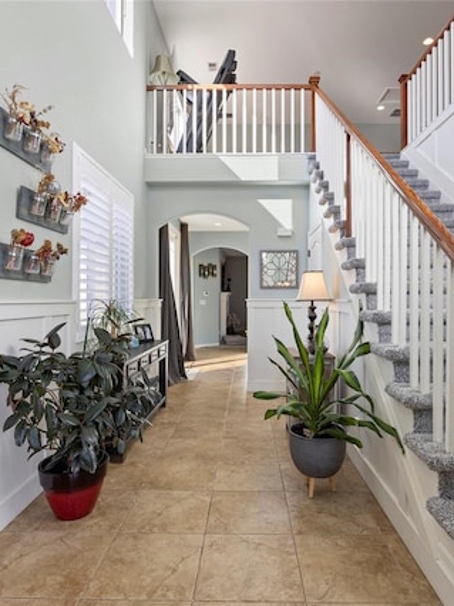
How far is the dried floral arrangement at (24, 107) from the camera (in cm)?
199.2
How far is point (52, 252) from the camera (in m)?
2.23
